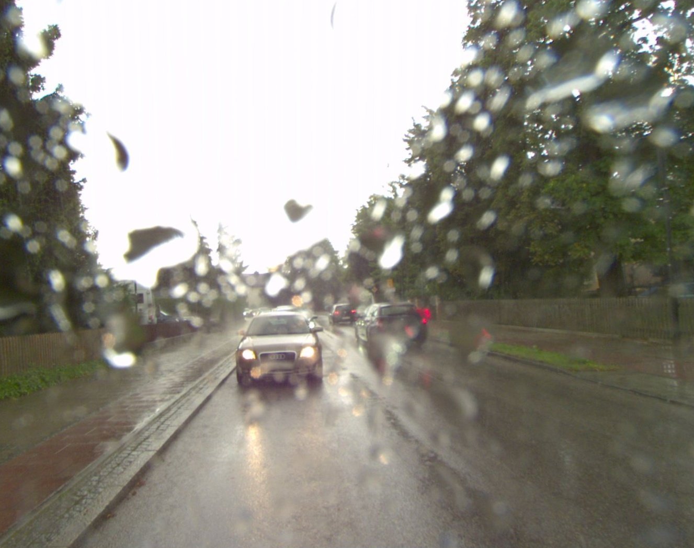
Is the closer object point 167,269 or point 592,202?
point 592,202

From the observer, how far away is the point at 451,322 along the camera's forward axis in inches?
999

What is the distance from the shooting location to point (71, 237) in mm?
12161

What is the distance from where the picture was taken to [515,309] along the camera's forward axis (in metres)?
18.8

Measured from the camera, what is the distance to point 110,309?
40.8 feet

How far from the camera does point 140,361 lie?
46.8ft

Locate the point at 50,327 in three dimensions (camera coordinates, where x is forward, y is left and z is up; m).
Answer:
(10.66, 7.20, -1.27)

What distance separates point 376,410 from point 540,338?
10378mm

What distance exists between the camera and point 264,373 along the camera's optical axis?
28.1ft

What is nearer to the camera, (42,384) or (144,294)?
(42,384)

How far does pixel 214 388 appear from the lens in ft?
29.4

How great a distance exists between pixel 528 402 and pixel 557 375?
7.78 feet

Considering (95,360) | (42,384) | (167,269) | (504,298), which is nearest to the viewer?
(42,384)

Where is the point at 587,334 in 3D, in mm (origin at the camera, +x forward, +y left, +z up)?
(14670, -6805, -1823)

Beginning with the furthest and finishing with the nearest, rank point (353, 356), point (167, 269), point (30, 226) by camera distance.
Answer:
point (167, 269) > point (353, 356) > point (30, 226)

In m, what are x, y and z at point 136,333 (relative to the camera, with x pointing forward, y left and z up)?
(14.97, 7.07, -1.99)

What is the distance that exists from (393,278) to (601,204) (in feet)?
98.3

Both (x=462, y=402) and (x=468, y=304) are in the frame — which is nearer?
(x=462, y=402)

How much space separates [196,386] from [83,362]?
382cm

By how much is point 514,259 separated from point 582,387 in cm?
1327

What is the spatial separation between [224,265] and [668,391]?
44.7m

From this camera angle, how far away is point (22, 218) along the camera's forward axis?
749cm

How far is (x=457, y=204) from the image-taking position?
69.5 ft
